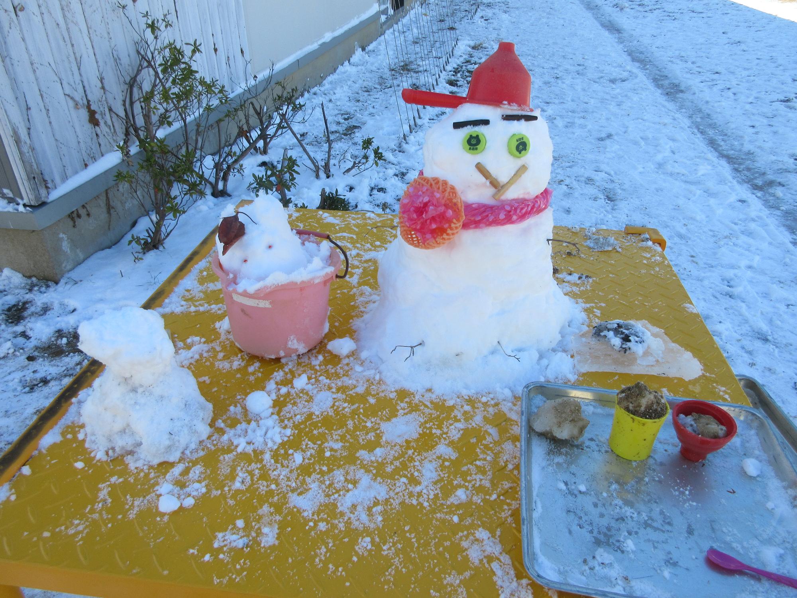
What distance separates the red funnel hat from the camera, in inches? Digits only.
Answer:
30.0
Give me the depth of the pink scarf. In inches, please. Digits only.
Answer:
30.2
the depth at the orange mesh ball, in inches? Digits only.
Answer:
29.3
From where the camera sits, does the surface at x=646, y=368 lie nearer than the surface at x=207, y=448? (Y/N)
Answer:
N
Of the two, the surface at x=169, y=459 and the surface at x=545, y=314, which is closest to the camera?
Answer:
surface at x=169, y=459
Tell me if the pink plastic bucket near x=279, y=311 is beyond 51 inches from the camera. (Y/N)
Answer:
N
